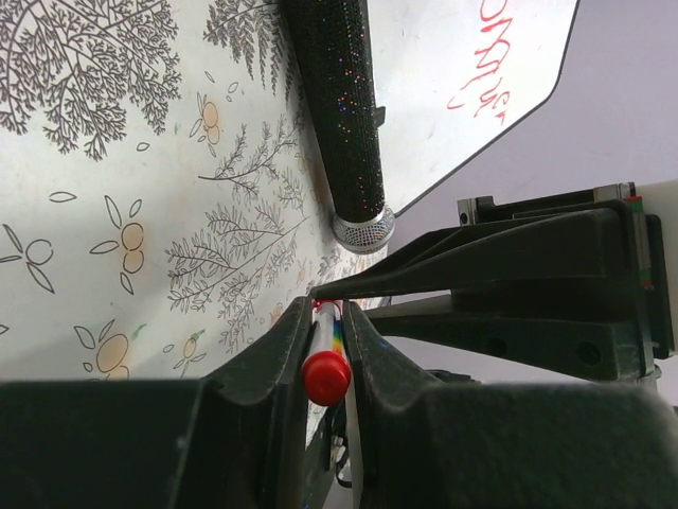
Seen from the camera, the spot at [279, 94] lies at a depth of 21.9 centimetres.
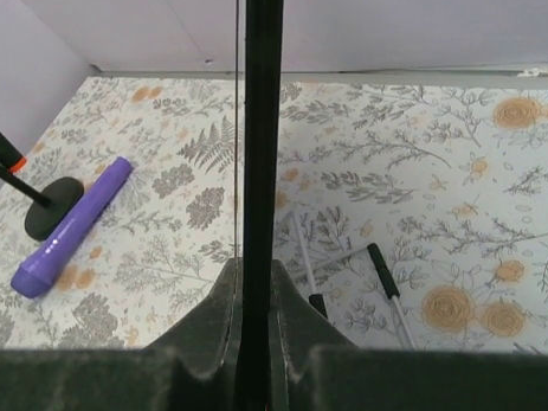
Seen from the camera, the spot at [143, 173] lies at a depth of 67.5 centimetres.
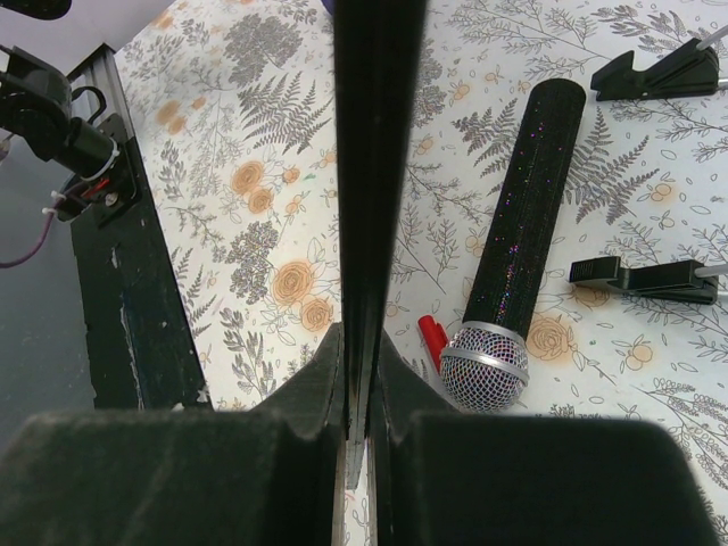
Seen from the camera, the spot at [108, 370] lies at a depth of 43.6 centimetres.
